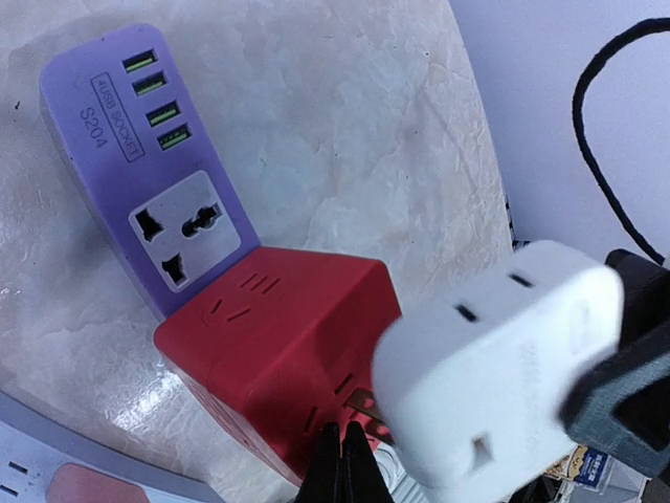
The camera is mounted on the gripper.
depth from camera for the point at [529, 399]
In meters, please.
0.064 meters.
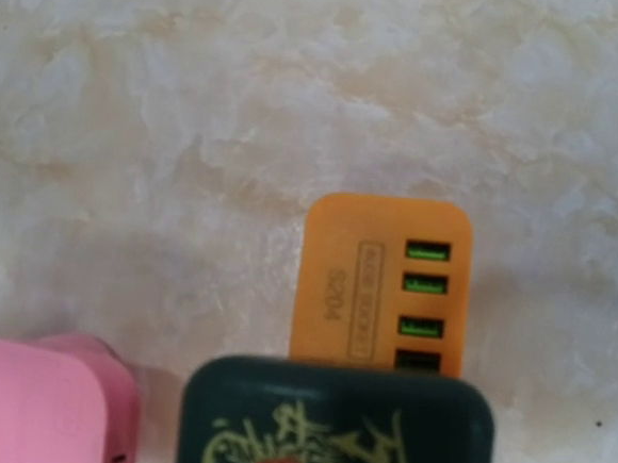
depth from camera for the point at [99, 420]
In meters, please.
0.127 meters.
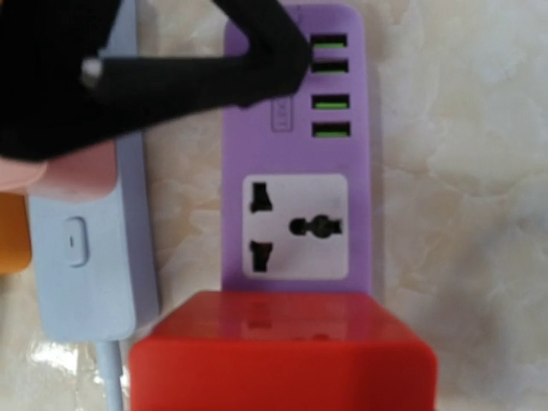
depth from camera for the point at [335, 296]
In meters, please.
0.129 meters.
